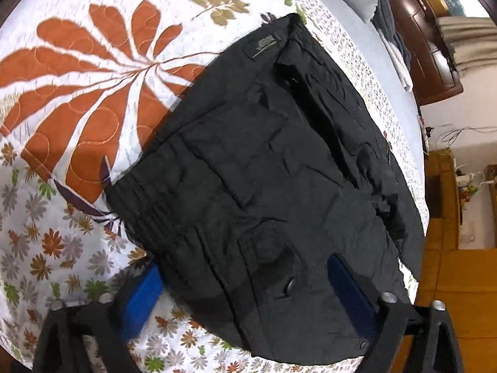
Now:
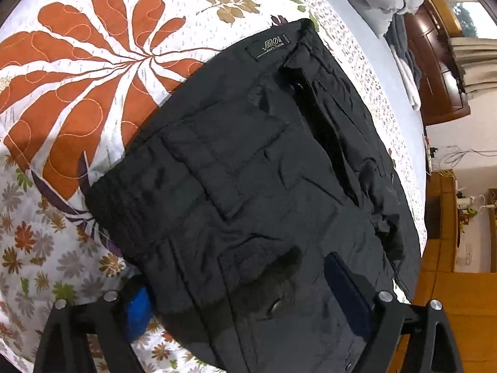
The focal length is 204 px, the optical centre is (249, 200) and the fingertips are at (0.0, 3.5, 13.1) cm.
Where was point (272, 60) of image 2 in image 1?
[266, 58]
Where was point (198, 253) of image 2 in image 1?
[220, 238]
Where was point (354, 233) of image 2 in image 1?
[355, 215]
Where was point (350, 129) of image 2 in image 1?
[345, 116]
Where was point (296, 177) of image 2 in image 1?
[299, 165]
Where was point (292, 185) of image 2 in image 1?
[296, 173]
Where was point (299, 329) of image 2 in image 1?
[312, 306]
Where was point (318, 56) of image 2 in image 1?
[309, 50]
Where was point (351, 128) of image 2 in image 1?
[345, 115]
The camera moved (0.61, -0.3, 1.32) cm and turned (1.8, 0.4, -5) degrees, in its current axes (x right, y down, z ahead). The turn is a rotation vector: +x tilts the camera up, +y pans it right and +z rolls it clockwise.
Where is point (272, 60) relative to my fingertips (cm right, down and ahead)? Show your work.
In image 1: (266, 58)
Lens distortion: too large to triangulate
Estimated depth ≈ 13.9 cm
Right of the camera ≈ 1.8 cm
Down from the camera ≈ -11.5 cm
From the fingertips = (right, down, depth) - fingertips = (1.8, -11.5, 13.9) - (0.0, 3.5, 13.1) = (1.8, -15.0, 0.8) cm
Between the fingers? no
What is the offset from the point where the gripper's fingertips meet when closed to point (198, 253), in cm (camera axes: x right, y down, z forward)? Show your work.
In image 1: (220, 238)
Lens distortion: small
Corrected for the turn = (220, 238) rotated by (-1.8, -0.4, 5) degrees = (215, 242)
Disparity in x = 215 - 198 = 17 px
Pixels from centre = 215 - 249 = -34 px
Depth = (focal length · move right - pixels from centre · move ahead) / disparity = (204 · 0.61 - (-34) · 1.32) / 17 = (124.44 - (-44.88)) / 17 = 169.32 / 17 = 10.0 cm
Right of the camera ≈ -2.6 cm
Down from the camera ≈ 2.7 cm
From the fingertips = (right, down, depth) - fingertips = (-2.6, 2.7, 10.0) - (0.0, 3.5, 13.1) = (-2.6, -0.8, -3.1) cm
Between the fingers? maybe
